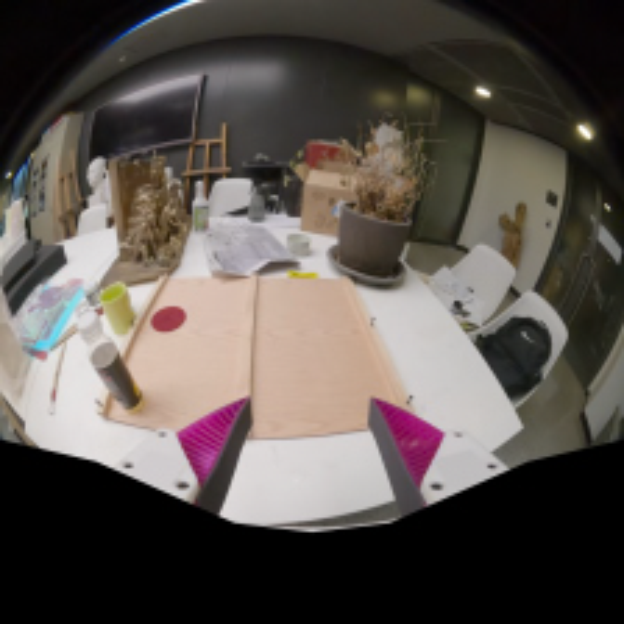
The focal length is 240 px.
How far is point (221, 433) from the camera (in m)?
0.11
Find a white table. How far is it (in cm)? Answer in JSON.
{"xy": [461, 357], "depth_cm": 51.7}
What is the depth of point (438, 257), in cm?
318.7
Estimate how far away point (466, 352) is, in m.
0.54
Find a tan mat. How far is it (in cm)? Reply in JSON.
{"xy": [279, 349], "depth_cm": 47.7}
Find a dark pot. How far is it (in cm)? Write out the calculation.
Position in the image: (371, 246)
Opposite edges: (337, 235), (399, 252)
Apparent size = √((399 − 337)² + (252 − 235)²) = 64 px
Real size ≈ 19.4 cm
Depth = focal length × real size ÷ apparent size = 240 × 19.4 ÷ 64 = 72.8 cm
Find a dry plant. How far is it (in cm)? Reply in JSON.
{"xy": [385, 174], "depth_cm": 64.8}
